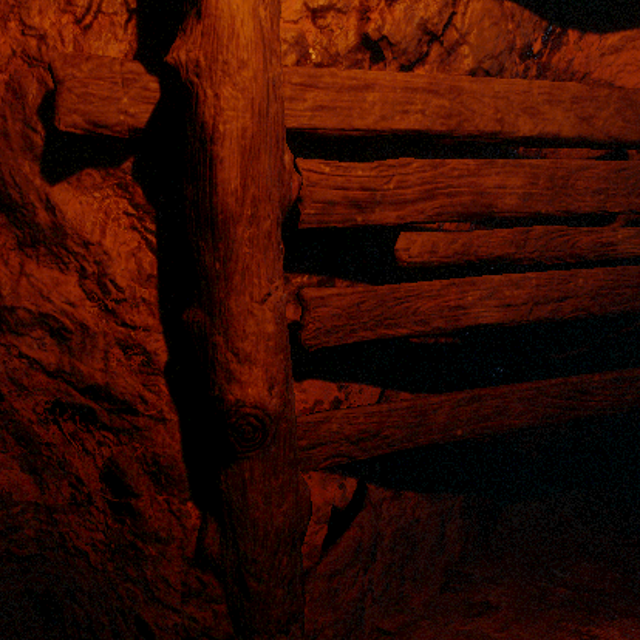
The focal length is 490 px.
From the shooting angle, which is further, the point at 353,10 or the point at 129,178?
the point at 353,10

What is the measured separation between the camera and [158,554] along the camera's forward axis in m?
1.81

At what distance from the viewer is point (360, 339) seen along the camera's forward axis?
2.16 metres

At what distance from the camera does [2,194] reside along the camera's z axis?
1.78 metres

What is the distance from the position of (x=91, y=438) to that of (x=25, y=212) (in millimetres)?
918

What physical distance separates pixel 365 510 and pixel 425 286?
42.6 inches

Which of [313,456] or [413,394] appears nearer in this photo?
[313,456]

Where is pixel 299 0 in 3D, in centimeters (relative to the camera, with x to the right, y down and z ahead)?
(-10, -119, 205)

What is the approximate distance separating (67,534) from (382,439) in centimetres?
147

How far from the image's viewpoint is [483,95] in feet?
7.43

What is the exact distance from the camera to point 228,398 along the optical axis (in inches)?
60.5

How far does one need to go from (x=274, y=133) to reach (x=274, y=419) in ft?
2.93

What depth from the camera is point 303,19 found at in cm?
209

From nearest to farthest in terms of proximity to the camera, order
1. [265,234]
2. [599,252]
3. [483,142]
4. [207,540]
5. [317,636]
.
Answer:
1. [265,234]
2. [207,540]
3. [317,636]
4. [483,142]
5. [599,252]

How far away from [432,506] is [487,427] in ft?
2.11

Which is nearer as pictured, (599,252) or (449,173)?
(449,173)

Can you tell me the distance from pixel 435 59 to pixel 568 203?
0.89 meters

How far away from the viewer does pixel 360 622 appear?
6.86ft

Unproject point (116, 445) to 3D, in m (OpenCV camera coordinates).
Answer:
(-0.84, 0.52, 1.90)

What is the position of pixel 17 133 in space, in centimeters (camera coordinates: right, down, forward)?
(-110, -66, 175)

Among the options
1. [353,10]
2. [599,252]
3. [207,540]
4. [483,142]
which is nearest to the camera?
[207,540]

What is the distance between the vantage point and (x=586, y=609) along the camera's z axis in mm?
2366

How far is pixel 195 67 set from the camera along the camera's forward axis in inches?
58.9
